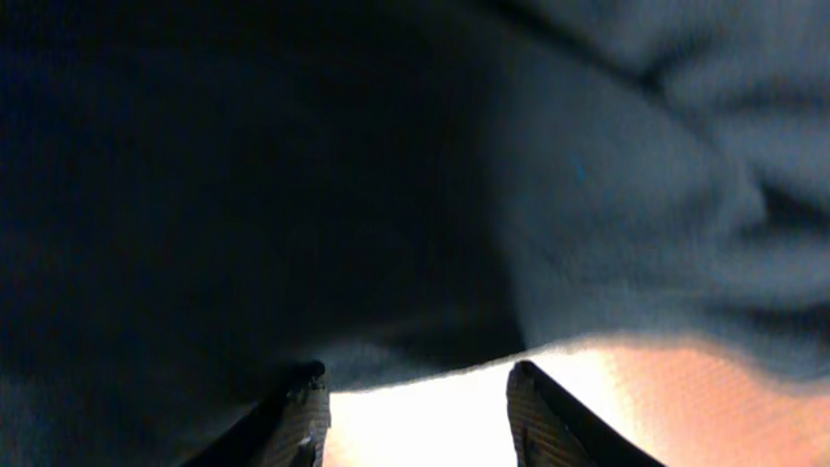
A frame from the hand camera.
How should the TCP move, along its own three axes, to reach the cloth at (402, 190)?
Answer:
Left 0.3cm, then up 3.9cm, then forward 1.8cm
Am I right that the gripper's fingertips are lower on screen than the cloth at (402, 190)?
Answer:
Yes
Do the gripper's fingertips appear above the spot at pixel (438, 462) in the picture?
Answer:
Yes
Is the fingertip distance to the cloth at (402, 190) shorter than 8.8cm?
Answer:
Yes
